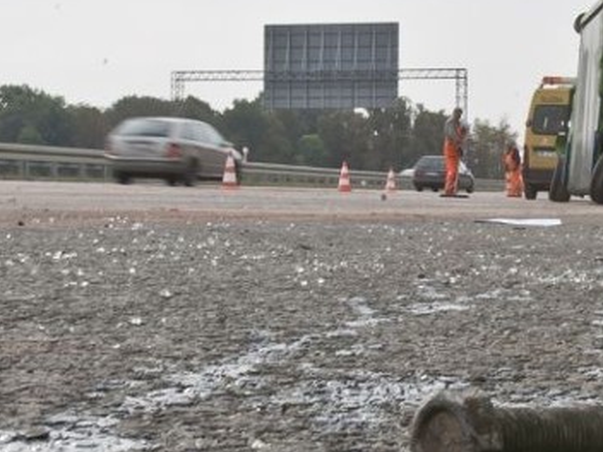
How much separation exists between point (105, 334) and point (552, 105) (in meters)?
26.4

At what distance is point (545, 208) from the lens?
1518cm

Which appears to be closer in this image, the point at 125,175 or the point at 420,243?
the point at 420,243

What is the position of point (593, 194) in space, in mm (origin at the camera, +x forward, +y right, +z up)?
(17726, 4020, 435)

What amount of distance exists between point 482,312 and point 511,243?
325cm

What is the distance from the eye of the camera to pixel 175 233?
680 cm

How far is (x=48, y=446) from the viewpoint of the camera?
2.07 metres

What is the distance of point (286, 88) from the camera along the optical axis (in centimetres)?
7000

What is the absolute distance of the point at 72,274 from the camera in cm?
452

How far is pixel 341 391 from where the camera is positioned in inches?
102

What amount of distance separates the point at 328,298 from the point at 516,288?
0.84 metres

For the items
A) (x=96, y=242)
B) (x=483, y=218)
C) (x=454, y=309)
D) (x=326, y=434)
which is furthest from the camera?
(x=483, y=218)

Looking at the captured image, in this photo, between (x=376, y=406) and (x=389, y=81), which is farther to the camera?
(x=389, y=81)

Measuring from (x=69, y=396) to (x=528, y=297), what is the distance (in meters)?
2.22

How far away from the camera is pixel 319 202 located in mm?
14272

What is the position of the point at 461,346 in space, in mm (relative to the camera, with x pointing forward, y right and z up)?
(3197, 399, -301)

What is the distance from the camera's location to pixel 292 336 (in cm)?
330

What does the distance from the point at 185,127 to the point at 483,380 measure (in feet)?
86.9

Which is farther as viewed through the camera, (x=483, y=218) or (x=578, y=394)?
(x=483, y=218)

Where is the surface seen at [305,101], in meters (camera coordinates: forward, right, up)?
(69.91, 0.25, 6.63)

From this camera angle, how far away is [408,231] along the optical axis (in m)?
7.88

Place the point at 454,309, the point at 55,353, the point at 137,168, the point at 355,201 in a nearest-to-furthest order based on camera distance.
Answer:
the point at 55,353 < the point at 454,309 < the point at 355,201 < the point at 137,168

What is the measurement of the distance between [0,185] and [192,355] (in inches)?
656
